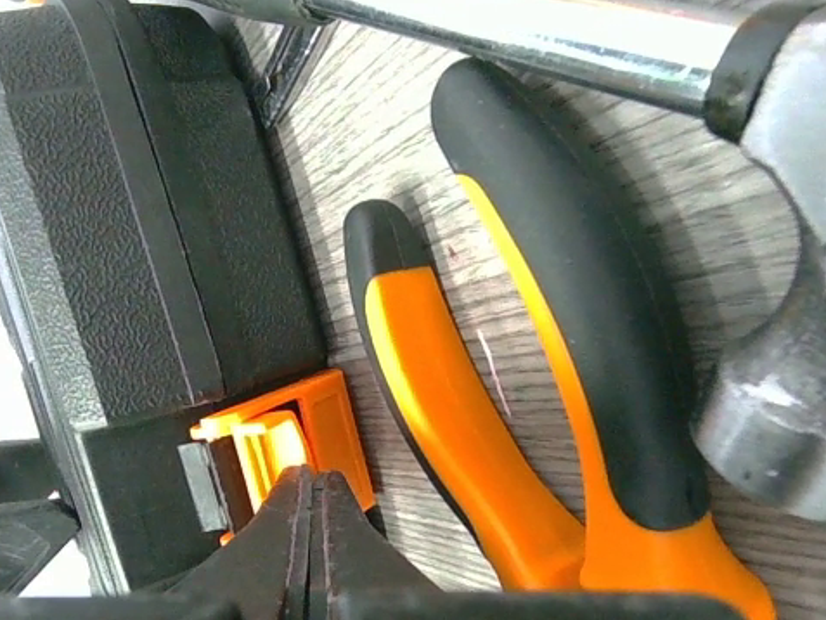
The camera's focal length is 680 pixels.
**From the camera's viewpoint, should the hammer at (x=816, y=374) be moved left or right to close the sideways gap to the orange latch at (x=296, y=430)?**
left

**Starting your eye at the orange latch at (x=296, y=430) in the image and moving it to the hammer at (x=816, y=374), does your gaze move right or left?**
right

**Suppose one were moved onto the camera's line of sight to the other, both keeping their distances. Which of the orange latch at (x=296, y=430) or the hammer at (x=816, y=374) would do the blocking?**
the hammer

**Flicking between left and right images of a stereo camera here, which would appear to jump less: the hammer at (x=816, y=374) or the orange latch at (x=296, y=430)?**
the orange latch

